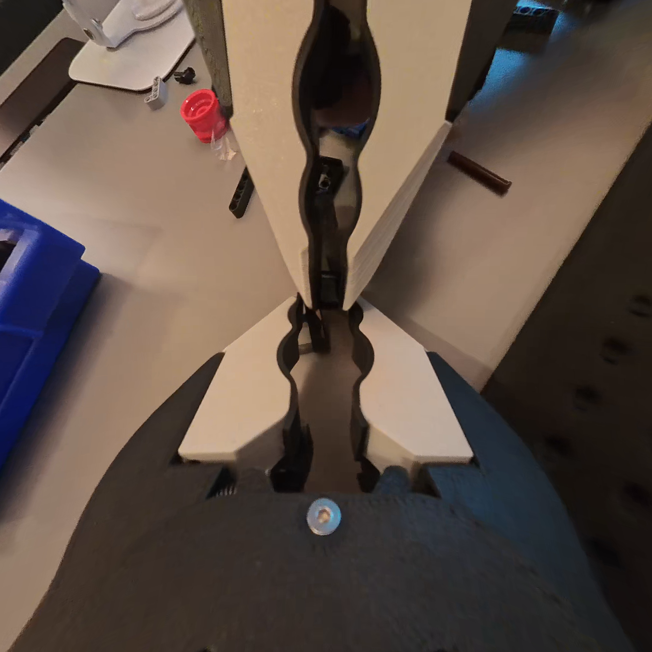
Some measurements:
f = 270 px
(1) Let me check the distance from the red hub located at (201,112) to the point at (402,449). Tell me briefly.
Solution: Close to 27.6 cm.
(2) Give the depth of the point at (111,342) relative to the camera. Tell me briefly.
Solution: I'd say 19.1 cm.
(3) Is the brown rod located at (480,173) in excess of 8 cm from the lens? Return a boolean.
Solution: True
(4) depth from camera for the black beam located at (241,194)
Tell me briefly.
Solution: Its depth is about 19.0 cm.
